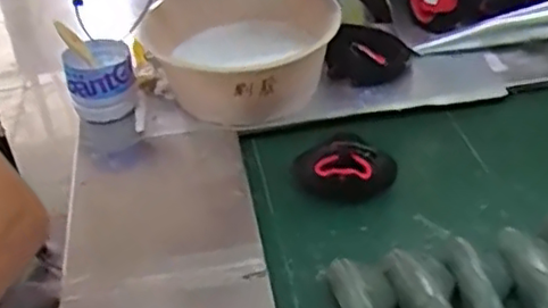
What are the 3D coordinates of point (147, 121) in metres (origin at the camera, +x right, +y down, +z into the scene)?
(-0.200, -0.052, 1.133)

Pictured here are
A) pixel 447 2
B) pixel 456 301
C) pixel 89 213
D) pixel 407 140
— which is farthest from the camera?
pixel 447 2

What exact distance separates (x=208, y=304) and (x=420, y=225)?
0.293 m

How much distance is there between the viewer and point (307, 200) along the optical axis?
1.017 meters

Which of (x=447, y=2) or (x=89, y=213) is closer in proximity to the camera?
(x=89, y=213)

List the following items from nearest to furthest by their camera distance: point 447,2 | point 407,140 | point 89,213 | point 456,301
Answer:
point 456,301 < point 89,213 < point 407,140 < point 447,2

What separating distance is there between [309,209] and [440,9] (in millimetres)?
505

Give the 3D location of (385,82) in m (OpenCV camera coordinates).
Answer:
(0.181, -0.116, 1.157)

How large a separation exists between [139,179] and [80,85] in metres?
0.186

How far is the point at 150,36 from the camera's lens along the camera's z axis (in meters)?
1.217

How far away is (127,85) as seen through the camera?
113.4 centimetres

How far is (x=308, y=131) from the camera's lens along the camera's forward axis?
110.2 cm

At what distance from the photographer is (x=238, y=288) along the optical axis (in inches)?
33.54

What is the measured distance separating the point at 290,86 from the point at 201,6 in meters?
0.247

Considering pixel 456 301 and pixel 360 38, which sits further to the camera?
pixel 360 38

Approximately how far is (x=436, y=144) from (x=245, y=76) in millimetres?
298

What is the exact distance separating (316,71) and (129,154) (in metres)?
0.311

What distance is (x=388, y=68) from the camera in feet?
3.849

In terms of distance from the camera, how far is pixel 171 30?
1.221m

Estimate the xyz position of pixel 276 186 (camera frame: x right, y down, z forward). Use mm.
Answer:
(4, 47, 1037)

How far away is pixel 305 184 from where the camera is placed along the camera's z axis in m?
1.030

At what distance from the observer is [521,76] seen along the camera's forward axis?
46.00 inches
